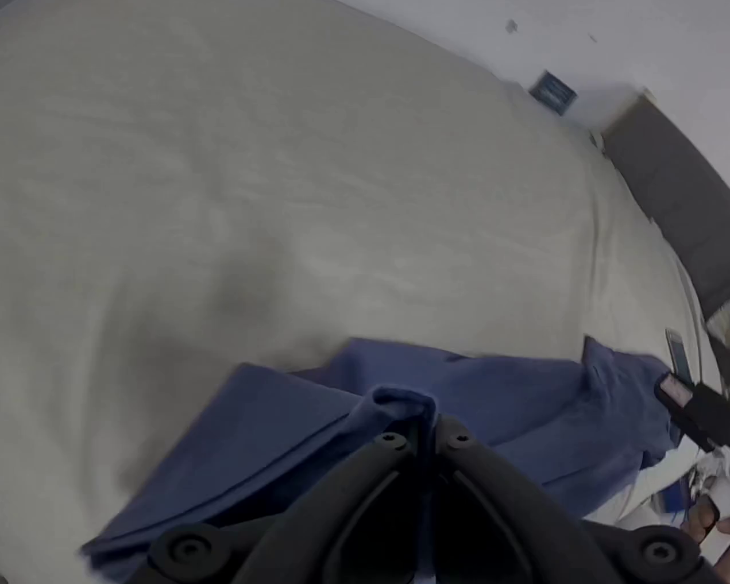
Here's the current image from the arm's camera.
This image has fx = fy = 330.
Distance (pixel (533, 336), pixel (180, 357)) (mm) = 324
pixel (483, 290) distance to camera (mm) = 319
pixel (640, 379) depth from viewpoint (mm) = 305
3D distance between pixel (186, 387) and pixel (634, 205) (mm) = 1080
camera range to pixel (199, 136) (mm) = 270
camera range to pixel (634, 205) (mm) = 706
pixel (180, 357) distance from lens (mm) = 190
